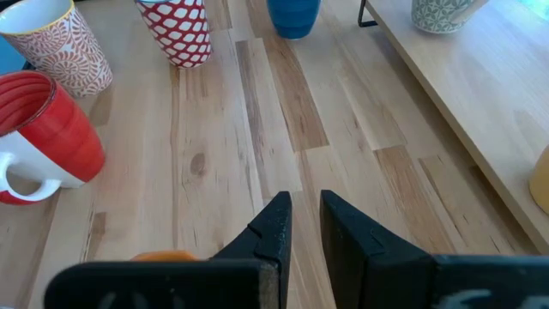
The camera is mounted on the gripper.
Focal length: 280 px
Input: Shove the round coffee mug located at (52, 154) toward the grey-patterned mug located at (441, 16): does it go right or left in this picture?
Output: right
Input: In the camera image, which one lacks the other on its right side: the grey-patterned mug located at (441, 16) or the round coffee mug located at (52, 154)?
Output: the grey-patterned mug
